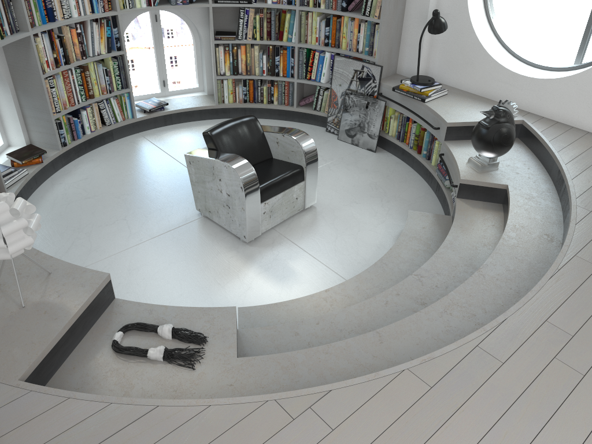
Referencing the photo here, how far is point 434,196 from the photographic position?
4.69 m

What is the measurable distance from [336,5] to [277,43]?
0.75m

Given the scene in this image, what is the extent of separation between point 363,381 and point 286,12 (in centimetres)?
432

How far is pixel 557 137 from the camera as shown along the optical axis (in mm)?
4182

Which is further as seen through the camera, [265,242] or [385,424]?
[265,242]

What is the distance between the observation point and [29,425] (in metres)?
1.93

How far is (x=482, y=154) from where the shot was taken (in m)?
3.94

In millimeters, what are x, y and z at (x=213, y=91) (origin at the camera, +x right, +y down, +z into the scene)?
(-984, -1373, 6119)

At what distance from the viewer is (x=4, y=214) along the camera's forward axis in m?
2.27

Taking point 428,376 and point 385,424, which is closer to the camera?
point 385,424

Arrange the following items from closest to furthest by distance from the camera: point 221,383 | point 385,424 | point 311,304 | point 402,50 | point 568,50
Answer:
point 385,424 → point 221,383 → point 311,304 → point 402,50 → point 568,50

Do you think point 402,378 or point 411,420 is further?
point 402,378

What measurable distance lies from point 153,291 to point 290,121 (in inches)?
120

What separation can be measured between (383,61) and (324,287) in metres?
2.62

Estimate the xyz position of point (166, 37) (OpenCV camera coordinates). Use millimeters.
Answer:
(-7737, -10105, 30684)

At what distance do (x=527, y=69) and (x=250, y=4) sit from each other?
2805mm

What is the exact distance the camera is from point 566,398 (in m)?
2.11

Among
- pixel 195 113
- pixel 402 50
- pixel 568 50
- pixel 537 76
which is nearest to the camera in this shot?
pixel 537 76

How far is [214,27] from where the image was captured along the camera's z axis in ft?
18.8

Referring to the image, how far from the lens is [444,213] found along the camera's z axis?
445 cm

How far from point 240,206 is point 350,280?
101 centimetres

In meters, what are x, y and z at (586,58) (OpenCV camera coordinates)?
(19.68, -10.06, 34.72)

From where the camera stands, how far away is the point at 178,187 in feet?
15.5
